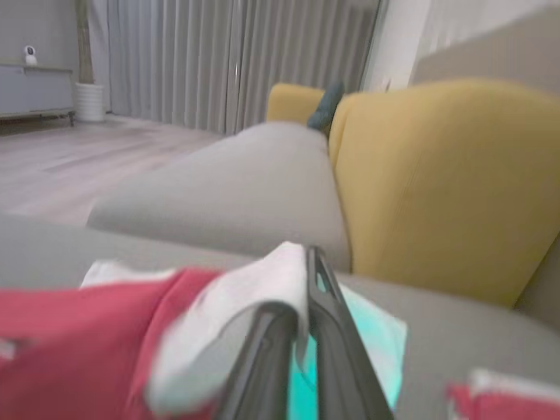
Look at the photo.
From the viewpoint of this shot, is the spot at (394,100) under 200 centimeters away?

yes

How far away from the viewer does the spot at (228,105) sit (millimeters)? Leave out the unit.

3690

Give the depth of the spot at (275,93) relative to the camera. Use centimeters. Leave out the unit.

282.3

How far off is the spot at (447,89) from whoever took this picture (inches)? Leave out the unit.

18.1

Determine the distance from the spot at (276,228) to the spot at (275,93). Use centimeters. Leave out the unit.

250.3

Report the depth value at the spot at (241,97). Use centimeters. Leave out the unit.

362.9

